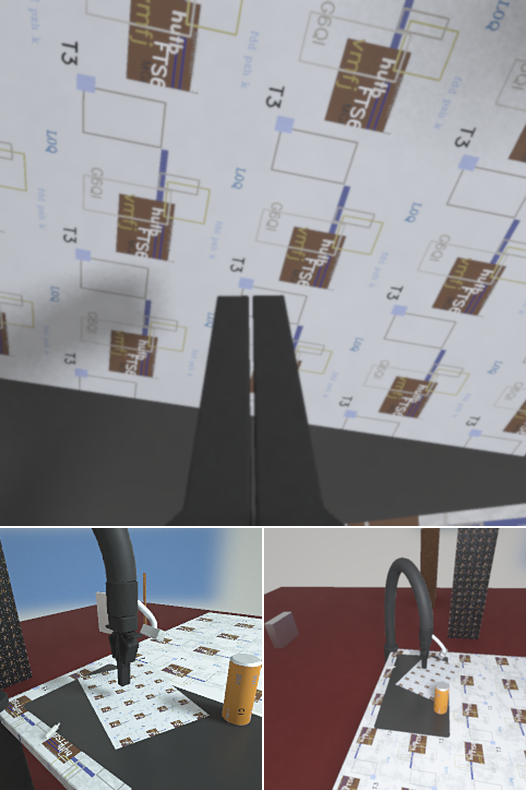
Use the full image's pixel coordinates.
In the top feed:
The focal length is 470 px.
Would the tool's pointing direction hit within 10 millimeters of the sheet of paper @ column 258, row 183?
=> No.
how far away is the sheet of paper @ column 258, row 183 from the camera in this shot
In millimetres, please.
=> 142
